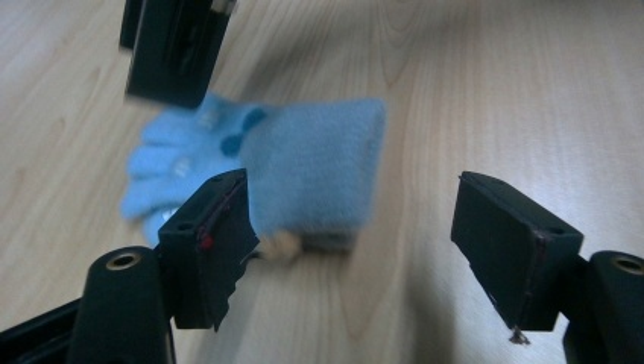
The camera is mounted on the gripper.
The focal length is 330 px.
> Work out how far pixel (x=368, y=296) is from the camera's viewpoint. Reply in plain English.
From the lens, pixel (x=368, y=296) is about 12.7cm away.
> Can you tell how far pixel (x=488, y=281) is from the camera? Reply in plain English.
As far as I can tell, pixel (x=488, y=281) is 8.5cm from the camera.
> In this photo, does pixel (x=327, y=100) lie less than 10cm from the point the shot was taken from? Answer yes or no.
No
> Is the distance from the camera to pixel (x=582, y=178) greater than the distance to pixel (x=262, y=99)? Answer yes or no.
No
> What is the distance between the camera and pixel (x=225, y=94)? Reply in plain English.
The distance between the lens and pixel (x=225, y=94) is 20.4cm.
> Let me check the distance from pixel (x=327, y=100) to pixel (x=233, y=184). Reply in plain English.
The direct distance between pixel (x=327, y=100) and pixel (x=233, y=184) works out to 10.9cm.
